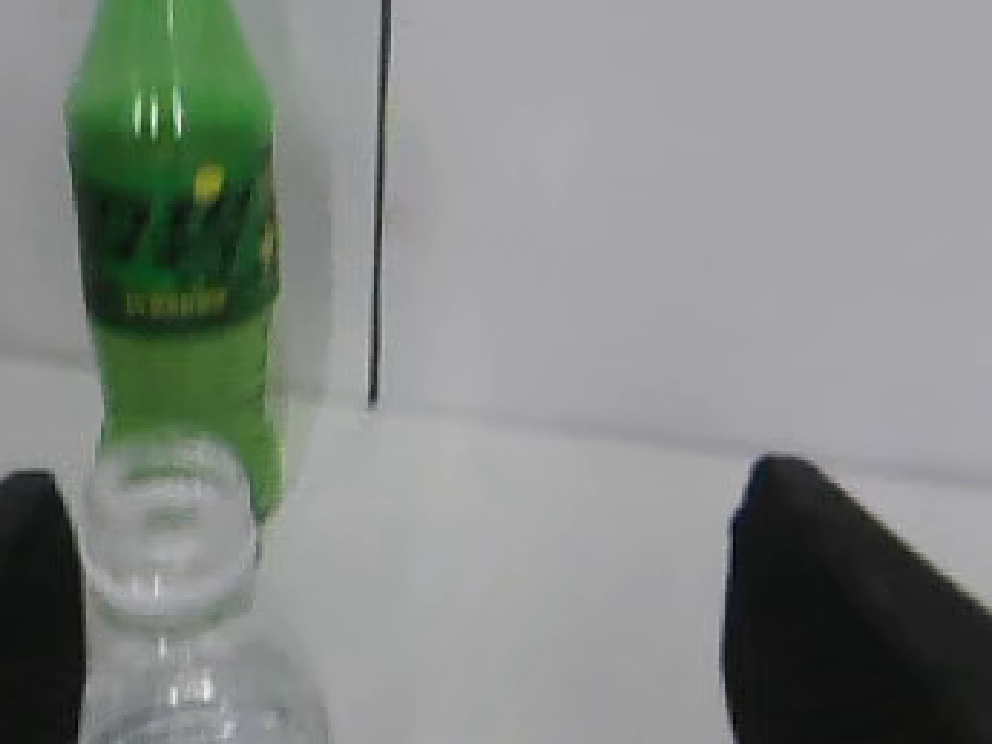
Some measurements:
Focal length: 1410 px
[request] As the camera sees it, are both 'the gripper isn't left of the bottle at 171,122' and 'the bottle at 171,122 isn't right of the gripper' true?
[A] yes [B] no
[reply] A
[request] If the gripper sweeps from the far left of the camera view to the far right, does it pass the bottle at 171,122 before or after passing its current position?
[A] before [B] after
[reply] A
